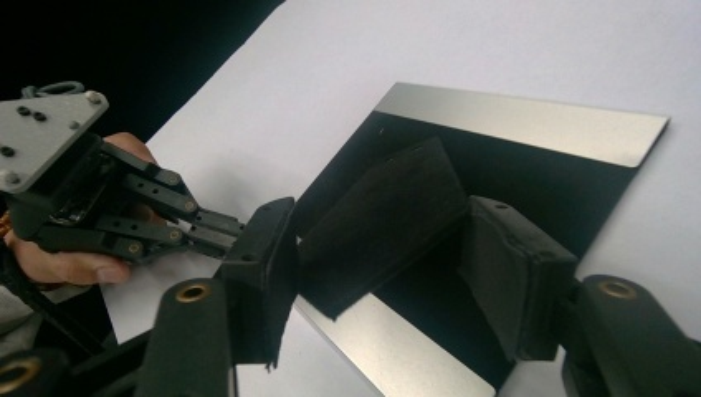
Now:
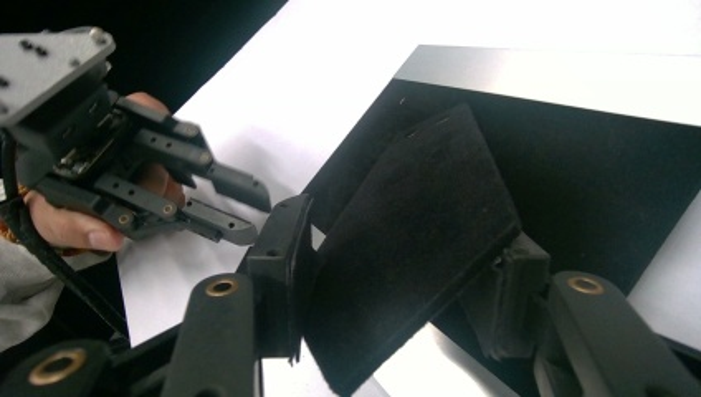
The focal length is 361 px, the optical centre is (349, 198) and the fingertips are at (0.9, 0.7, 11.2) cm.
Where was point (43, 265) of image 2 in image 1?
[23, 302]
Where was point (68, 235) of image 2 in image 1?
[76, 275]
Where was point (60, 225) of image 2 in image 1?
[64, 267]
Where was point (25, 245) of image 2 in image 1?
[8, 287]
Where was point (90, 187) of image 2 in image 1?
[92, 228]
